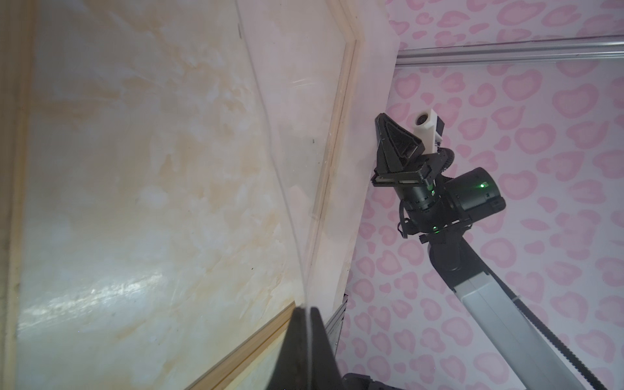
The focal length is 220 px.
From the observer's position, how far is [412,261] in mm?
661

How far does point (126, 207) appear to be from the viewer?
129 millimetres

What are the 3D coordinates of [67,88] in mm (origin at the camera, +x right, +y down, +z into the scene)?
(-107, -45, 99)

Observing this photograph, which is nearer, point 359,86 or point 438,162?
point 438,162

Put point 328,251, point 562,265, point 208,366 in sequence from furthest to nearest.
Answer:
point 562,265
point 328,251
point 208,366

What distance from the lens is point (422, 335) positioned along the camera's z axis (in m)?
0.649

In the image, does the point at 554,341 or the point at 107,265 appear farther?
the point at 554,341

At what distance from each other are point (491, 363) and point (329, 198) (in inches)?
24.90

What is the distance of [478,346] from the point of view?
1.928ft

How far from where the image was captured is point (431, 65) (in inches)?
24.97

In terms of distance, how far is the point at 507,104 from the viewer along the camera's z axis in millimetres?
558

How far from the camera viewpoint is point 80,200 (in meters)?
0.110

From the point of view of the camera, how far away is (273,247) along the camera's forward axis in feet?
0.899

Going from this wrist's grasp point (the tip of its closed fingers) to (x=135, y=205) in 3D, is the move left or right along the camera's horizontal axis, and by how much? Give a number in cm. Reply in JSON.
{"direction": "left", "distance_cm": 10.1}

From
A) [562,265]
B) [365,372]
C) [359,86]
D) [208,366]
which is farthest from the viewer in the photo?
[365,372]

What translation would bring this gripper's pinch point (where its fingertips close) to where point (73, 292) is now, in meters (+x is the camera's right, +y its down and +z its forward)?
(-0.121, -0.003, 0.021)

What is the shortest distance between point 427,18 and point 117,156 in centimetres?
66.1

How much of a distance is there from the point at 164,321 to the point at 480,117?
0.769 meters

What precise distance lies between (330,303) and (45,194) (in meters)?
0.569

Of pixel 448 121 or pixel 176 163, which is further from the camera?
pixel 448 121

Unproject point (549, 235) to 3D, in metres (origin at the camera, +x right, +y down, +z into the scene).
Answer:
(0.592, 0.093, 0.525)

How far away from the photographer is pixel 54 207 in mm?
103

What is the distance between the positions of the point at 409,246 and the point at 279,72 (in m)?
0.622

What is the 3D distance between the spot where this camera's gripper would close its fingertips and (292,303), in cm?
29.1

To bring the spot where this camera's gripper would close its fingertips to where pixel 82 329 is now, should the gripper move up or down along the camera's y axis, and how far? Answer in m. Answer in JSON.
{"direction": "down", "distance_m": 0.020}

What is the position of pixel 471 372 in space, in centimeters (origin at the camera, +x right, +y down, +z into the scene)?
(45.8, 45.4, 59.5)

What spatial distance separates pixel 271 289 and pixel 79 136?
247 mm
